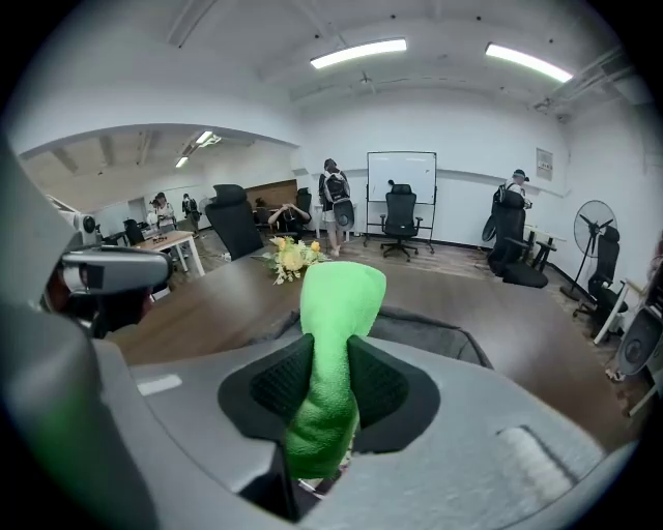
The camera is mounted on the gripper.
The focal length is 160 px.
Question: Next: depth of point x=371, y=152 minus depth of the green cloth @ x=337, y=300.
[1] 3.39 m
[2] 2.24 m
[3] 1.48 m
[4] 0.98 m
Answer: 2

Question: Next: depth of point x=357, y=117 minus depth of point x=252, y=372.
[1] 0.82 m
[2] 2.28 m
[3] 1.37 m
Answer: 2

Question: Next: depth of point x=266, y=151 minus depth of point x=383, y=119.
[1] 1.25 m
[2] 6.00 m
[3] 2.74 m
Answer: 1

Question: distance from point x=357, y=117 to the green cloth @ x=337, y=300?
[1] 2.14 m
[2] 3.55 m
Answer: 2

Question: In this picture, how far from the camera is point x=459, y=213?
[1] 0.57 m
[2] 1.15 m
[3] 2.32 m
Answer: 3

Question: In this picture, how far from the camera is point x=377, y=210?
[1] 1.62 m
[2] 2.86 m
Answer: 2

